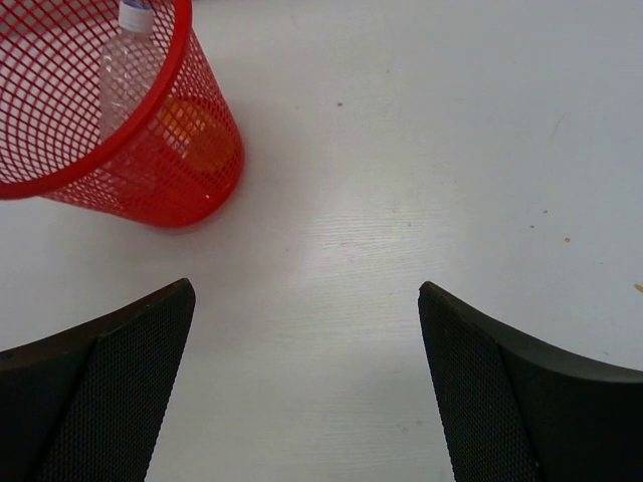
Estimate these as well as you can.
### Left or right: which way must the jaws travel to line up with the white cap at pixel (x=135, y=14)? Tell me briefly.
Relative to the gripper, the white cap at pixel (x=135, y=14) is on the left.

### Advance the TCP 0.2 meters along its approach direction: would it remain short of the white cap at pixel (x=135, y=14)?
Yep

